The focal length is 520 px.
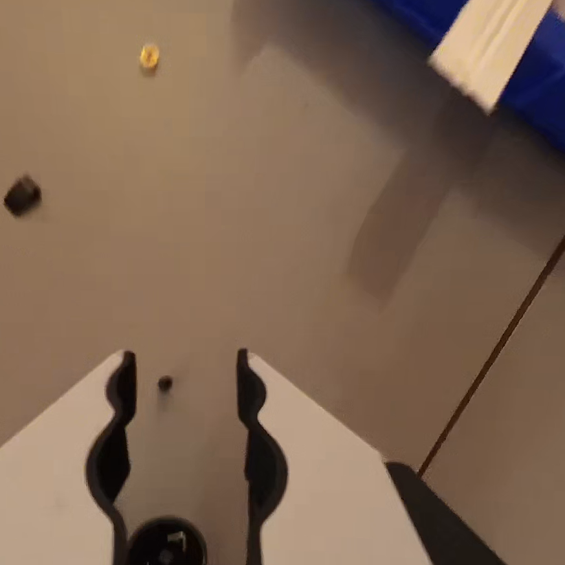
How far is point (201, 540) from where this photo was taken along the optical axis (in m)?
0.201

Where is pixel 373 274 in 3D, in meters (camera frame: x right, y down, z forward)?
(0.039, 0.001, 0.255)

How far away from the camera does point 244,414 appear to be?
0.421 feet

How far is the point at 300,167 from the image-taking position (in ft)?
0.844

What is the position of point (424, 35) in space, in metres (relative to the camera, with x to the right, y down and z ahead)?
(0.059, -0.102, 0.283)

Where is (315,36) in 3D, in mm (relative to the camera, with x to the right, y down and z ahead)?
(10, -103, 275)

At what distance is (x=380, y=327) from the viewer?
250 millimetres

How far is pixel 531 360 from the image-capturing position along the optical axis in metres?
0.268

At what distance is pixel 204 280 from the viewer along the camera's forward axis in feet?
0.759

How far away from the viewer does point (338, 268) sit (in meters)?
0.251

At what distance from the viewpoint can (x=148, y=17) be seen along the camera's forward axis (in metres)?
0.254

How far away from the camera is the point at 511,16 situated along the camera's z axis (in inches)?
9.17
